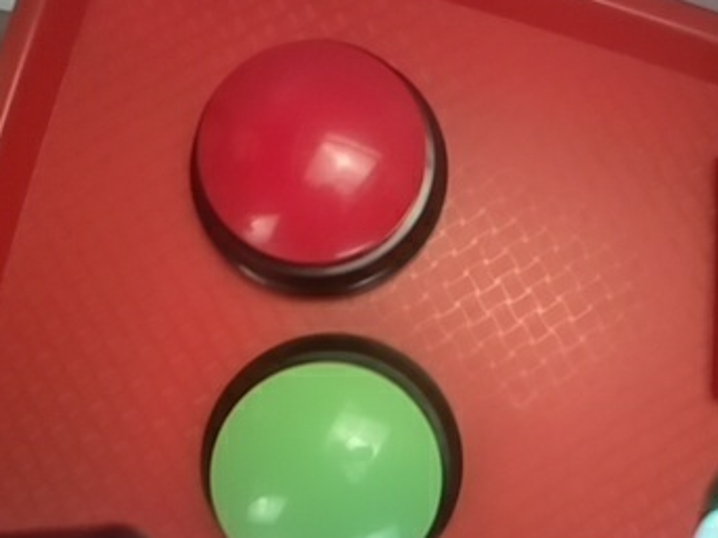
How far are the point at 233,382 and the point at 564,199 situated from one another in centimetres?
13.3

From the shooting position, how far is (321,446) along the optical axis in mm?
209

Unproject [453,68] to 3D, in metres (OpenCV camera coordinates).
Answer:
(0.034, -0.074, 0.257)

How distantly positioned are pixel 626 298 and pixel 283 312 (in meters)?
0.12

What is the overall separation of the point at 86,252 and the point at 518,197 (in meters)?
0.15

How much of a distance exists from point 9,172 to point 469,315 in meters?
0.17

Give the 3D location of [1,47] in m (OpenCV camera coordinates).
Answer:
(-0.126, -0.078, 0.255)

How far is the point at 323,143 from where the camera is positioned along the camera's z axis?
22.2cm

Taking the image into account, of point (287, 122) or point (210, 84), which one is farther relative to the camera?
point (210, 84)

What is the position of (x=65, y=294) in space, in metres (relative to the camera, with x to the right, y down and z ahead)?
(-0.104, 0.009, 0.254)

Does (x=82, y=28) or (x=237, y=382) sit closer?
(x=237, y=382)

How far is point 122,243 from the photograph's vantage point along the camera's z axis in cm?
25.5

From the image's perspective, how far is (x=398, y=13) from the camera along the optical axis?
261 millimetres

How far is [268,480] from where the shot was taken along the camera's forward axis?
0.21 metres

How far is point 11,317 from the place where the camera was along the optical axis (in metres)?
0.25

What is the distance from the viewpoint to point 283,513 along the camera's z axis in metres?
0.21

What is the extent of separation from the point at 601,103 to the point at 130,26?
176 mm

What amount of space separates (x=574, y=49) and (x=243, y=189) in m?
0.13

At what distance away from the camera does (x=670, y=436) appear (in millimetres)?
236

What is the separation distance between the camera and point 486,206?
0.818 ft
